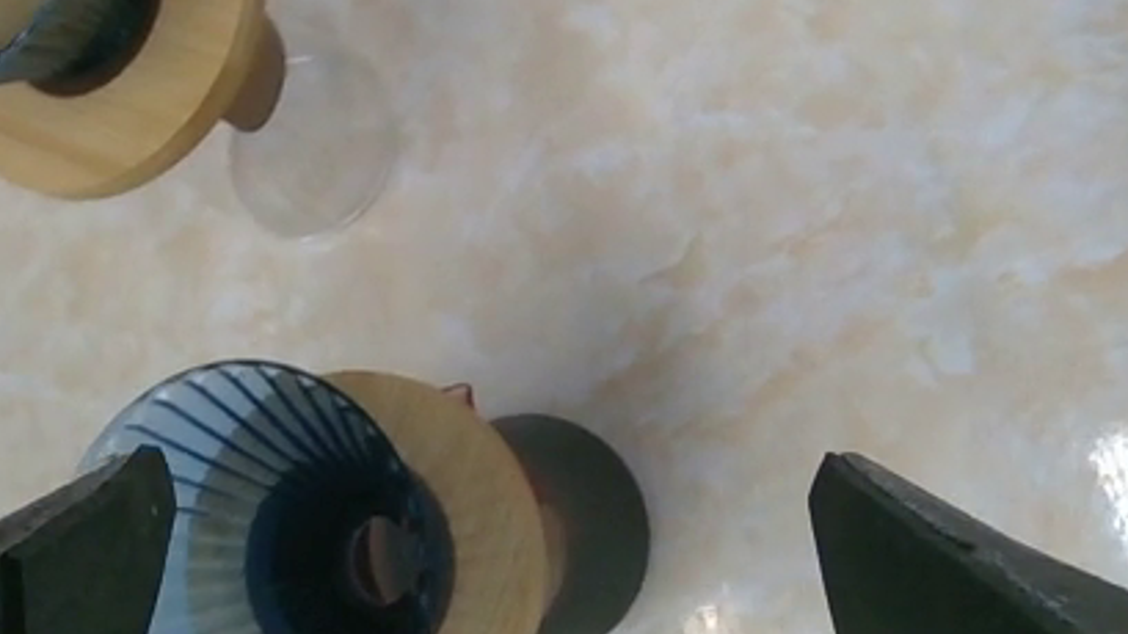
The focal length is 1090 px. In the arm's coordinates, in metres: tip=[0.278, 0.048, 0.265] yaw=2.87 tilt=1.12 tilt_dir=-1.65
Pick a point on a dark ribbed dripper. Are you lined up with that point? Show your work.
Dark ribbed dripper: pixel (307, 580)
Spot straight below the gripper: (758, 524)
Offset right in the image ≈ -0.098 m
Offset up in the image ≈ -0.018 m
Image right, in the arm's axes = (cos(yaw), sin(yaw)) = (cos(2.87), sin(2.87)) = (-0.963, 0.268)
Image up, in the arm's axes = (-sin(yaw), cos(yaw)) = (-0.268, -0.963)
Move = offset right · image right + offset up · image up = -0.098 · (-0.963, 0.268) + (-0.018) · (-0.268, -0.963) = (0.099, -0.009) m
New position = tip + move = (0.278, 0.048) + (0.099, -0.009) = (0.377, 0.039) m
Length of the move = √(0.099² + (-0.009)²) = 0.099 m
Lined up (within 0.02 m)? 0.099 ≥ 0.02, so no
